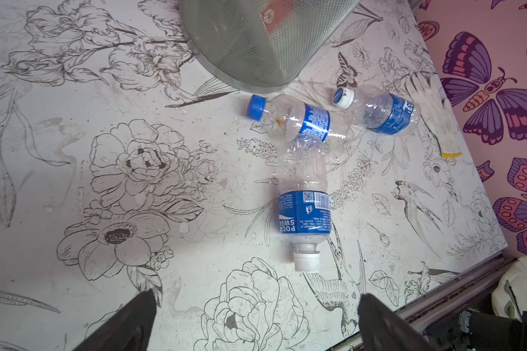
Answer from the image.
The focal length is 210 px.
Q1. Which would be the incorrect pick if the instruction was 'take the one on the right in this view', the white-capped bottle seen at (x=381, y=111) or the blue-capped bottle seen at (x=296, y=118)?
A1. the blue-capped bottle

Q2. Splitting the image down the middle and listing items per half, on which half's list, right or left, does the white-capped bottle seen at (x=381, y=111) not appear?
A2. left

